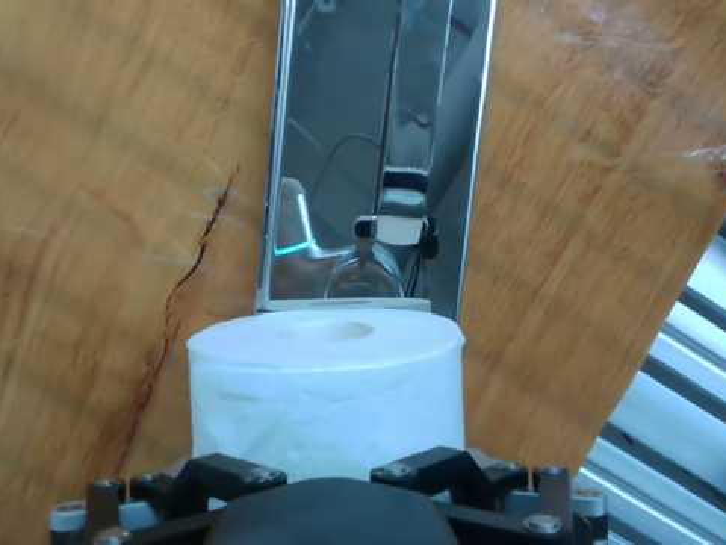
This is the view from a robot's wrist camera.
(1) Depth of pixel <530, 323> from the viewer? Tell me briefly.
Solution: Roughly 31.3 cm from the viewpoint.
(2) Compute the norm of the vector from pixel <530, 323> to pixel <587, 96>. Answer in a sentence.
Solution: I'd say 10.4 cm.
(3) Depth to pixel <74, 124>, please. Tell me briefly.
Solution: 28.6 cm.
